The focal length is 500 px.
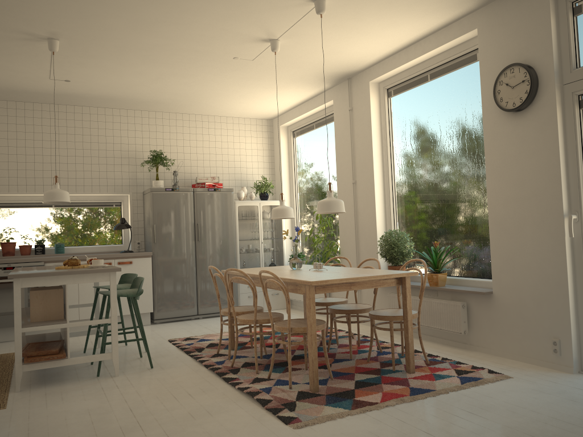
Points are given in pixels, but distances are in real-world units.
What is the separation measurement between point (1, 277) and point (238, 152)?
11.7ft

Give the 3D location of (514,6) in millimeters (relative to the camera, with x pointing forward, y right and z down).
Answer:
(3941, 1740, -1627)

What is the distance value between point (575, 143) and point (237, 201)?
4503 millimetres

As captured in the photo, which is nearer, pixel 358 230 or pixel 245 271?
pixel 245 271

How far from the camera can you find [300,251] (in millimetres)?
7572

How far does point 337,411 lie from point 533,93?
2689mm

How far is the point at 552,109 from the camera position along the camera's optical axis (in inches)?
145

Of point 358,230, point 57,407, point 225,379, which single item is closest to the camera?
point 57,407

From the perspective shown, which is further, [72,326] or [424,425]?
[72,326]

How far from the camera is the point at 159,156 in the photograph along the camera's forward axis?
6725 millimetres

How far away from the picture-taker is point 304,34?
15.2 ft

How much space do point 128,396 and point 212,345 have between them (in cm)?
153

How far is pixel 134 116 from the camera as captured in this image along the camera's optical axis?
6.99m

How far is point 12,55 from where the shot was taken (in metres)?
4.83

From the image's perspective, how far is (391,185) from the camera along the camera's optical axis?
18.4ft

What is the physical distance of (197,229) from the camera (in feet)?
22.2

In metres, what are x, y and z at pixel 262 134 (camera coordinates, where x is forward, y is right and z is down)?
(7.85, -0.46, -1.25)

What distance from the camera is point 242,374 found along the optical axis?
152 inches

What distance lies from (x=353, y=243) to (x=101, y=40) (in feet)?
11.3

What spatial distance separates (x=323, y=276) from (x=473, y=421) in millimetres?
1331

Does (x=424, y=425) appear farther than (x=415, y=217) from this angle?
No

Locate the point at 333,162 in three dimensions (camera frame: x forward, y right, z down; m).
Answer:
(6.69, 0.56, -0.69)

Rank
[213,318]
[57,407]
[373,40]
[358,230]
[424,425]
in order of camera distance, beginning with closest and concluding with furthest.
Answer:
1. [424,425]
2. [57,407]
3. [373,40]
4. [358,230]
5. [213,318]
